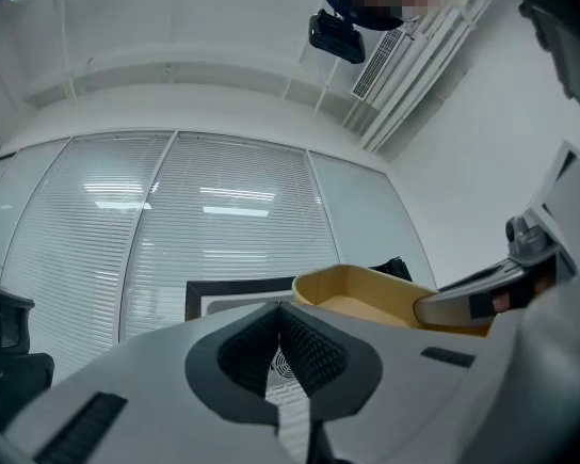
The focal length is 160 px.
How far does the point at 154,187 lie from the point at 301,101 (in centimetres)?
211.9

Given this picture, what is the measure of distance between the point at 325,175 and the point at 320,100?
3.306ft

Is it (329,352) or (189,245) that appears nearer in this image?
(329,352)

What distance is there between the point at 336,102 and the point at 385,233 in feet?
6.268

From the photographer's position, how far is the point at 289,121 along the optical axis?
1547 mm

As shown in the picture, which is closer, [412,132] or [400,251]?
[400,251]

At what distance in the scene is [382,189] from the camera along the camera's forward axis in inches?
60.99

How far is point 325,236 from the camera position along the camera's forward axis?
99.4 cm

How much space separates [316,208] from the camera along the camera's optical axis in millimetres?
1075

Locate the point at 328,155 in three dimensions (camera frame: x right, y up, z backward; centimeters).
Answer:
(38.5, 73.5, -144.4)

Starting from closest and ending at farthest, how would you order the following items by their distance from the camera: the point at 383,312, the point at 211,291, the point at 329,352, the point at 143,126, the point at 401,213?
the point at 329,352 → the point at 383,312 → the point at 211,291 → the point at 143,126 → the point at 401,213

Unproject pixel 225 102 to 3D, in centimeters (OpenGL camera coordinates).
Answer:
(-67.7, 139.5, -135.2)

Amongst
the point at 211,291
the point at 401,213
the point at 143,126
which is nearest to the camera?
the point at 211,291

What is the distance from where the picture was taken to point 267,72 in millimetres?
1413

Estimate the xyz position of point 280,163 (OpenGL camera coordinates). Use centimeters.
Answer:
(-6.5, 52.5, -117.2)

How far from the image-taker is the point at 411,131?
1.583 meters

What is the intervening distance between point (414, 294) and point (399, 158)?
230.4cm

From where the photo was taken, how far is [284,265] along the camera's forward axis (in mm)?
817

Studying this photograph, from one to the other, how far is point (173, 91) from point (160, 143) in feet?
3.689

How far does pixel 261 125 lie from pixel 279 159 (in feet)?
1.658

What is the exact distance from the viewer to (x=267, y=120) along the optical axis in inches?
55.75

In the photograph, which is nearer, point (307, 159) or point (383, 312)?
point (383, 312)

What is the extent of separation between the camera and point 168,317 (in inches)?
20.69
